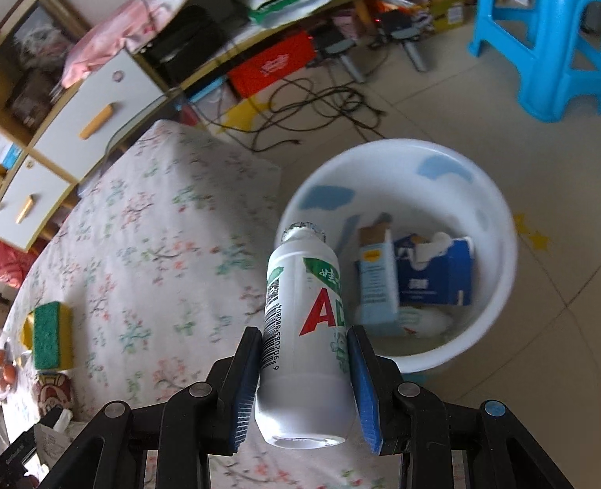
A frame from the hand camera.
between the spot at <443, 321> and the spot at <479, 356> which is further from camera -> spot at <479, 356>
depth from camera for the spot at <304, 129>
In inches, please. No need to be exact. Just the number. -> 25
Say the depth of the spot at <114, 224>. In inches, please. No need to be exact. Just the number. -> 12
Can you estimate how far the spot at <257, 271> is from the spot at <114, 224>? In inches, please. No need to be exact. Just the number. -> 9
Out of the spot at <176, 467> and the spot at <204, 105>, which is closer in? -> spot at <176, 467>
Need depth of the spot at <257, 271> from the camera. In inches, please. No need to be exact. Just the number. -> 8
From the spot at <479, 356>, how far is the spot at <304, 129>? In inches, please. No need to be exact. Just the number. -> 25
